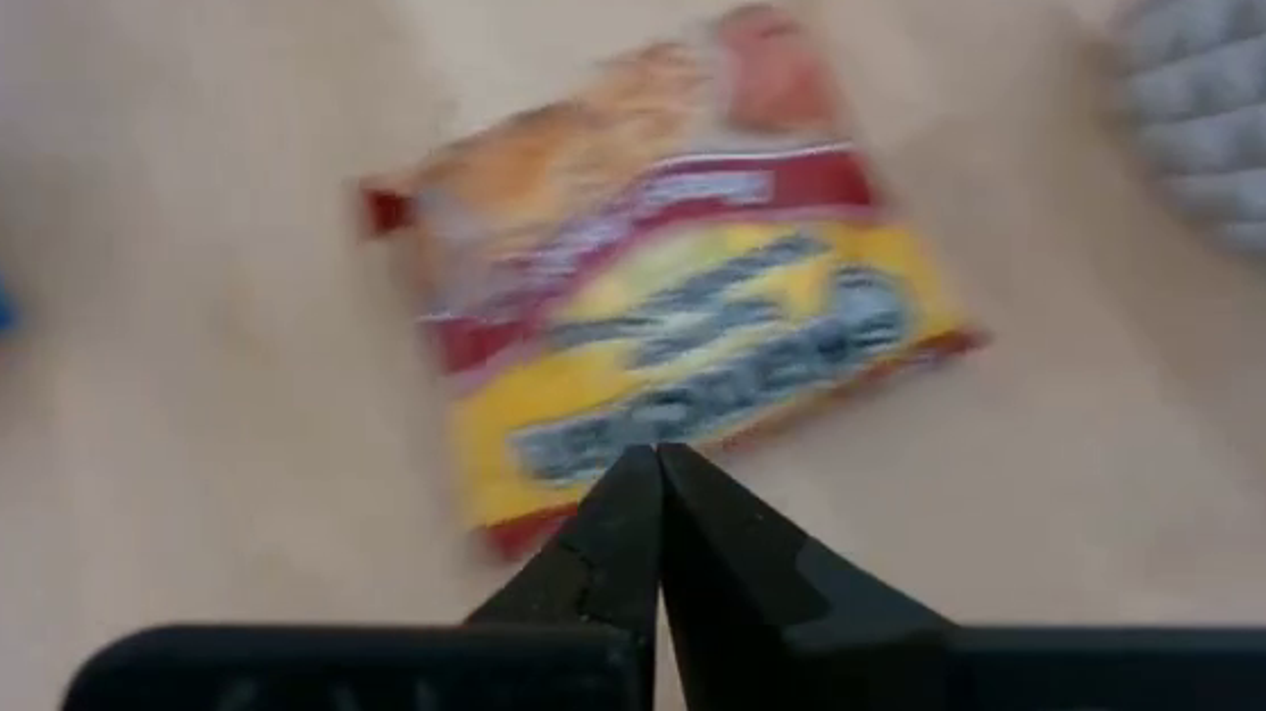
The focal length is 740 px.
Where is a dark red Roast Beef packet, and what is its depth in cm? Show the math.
Location: (671, 366)
Edge pixels: (440, 367), (866, 168)
Size in the image = √((866 - 440)² + (367 - 168)²) = 470 px
Physical size ≈ 10.8 cm
Depth = focal length · physical size / size in the image = 740 · 10.8 / 470 = 17.0 cm
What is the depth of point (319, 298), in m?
0.207
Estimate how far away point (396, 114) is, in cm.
22.4
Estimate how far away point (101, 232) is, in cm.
21.8
